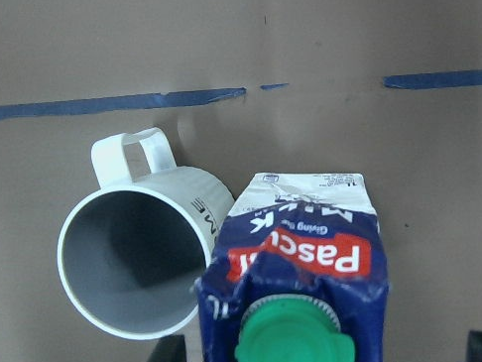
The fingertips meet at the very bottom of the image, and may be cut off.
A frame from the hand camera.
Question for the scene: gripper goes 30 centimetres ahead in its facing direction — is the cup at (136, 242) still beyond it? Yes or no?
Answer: No.
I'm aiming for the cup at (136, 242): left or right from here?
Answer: Left!
